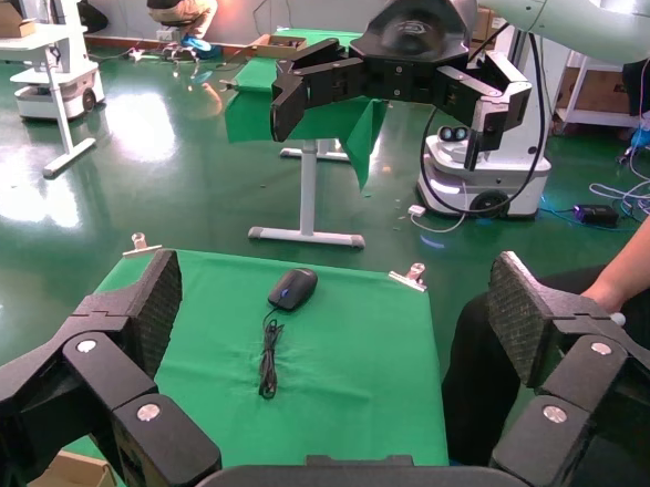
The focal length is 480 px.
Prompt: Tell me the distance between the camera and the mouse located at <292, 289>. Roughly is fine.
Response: Roughly 0.9 meters

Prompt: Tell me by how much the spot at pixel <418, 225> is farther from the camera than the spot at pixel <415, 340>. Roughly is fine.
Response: Roughly 1.8 meters

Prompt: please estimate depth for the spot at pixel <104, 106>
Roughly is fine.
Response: Roughly 3.9 meters

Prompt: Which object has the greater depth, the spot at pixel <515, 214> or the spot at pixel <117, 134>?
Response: The spot at pixel <117, 134>

